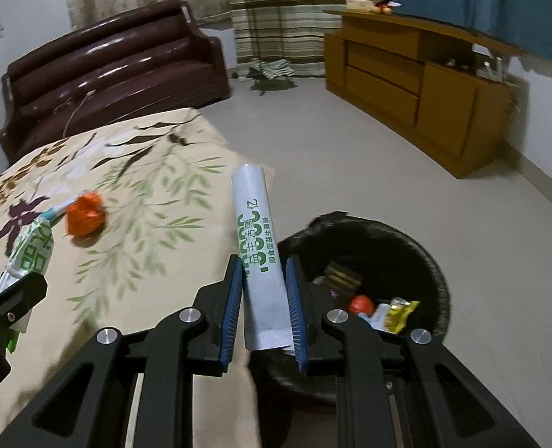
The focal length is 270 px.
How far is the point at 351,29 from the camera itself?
131.6 cm

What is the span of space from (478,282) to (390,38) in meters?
1.21

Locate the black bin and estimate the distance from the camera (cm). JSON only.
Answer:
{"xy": [433, 266], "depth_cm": 29.6}

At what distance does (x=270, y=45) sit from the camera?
6.502 ft

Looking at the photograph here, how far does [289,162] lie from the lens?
1.33 m

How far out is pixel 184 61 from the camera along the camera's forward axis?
191.2 centimetres

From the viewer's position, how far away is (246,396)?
17.1cm

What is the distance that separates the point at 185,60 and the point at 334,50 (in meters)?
1.25

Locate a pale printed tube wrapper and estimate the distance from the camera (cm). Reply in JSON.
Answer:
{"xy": [258, 261], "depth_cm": 12.1}

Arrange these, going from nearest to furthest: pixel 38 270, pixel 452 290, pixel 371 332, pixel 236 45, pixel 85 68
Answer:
1. pixel 371 332
2. pixel 38 270
3. pixel 452 290
4. pixel 85 68
5. pixel 236 45

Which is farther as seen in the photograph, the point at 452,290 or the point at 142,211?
the point at 452,290

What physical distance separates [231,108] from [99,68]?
1275 mm

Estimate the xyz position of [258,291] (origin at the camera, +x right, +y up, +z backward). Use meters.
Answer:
(-0.007, -0.029, -0.114)

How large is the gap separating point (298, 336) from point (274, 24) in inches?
96.07

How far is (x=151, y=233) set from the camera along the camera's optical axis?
0.769ft

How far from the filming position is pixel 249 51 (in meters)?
2.13

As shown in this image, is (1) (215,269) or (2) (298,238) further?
(2) (298,238)

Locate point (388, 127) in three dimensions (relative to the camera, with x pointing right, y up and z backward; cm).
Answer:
(69.1, 57.1, -149.7)

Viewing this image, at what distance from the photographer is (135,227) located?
0.24 m
